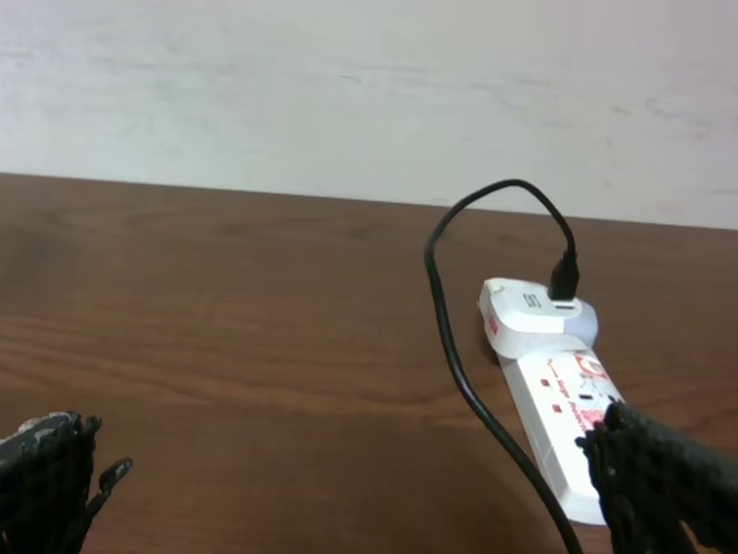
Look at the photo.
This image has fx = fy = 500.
- Tell which is farther away: point (449, 214) or point (150, 257).
A) point (449, 214) B) point (150, 257)
- A)
- distance from camera to point (71, 375)?
A) 116.6 cm B) 60.7 cm C) 31.6 cm
- C)
- Find the distance between point (734, 324) and the camera.
A) 25.2 cm B) 45.6 cm
- B)
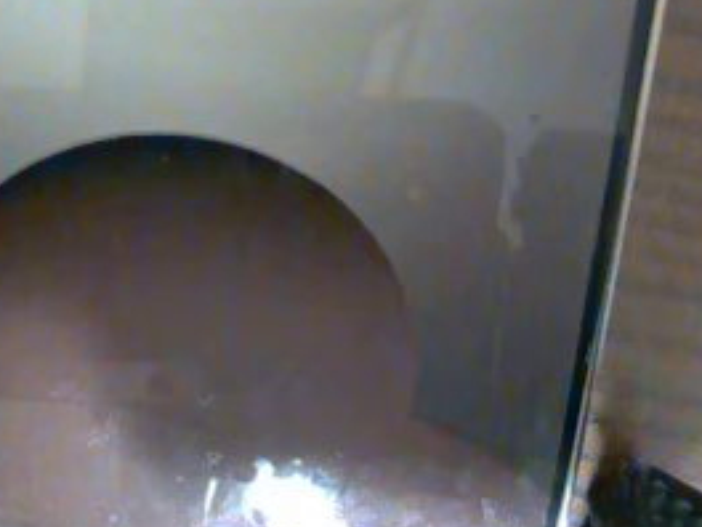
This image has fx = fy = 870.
- distance from camera to point (30, 286)?
A) 26.1 cm B) 48.4 cm C) 7.6 cm D) 14.1 cm
- C)
- Find the distance between point (312, 472) and the camera.
A) 12.5 cm B) 24.7 cm C) 17.6 cm D) 8.9 cm
- D)
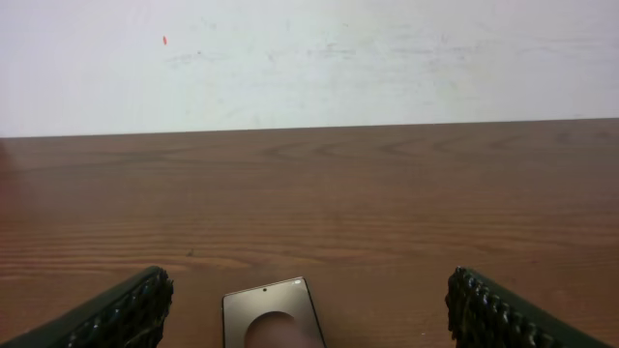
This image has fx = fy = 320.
- distance from camera to point (195, 154)?
A) 51.8 cm B) 123.0 cm C) 79.8 cm
- A)
- Find the distance between point (260, 185) and the camera.
A) 77.3 cm B) 43.8 cm
- B)
